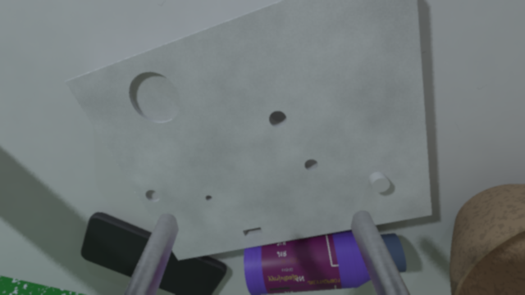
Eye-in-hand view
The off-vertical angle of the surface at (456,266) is 22 degrees.
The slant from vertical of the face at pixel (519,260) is 32 degrees.
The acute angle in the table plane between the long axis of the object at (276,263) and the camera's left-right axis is 13 degrees.
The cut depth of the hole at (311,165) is 0.007 m.
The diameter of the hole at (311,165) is 0.009 m.
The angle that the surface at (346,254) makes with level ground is 53 degrees.
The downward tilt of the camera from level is 63 degrees.
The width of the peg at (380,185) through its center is 0.012 m.
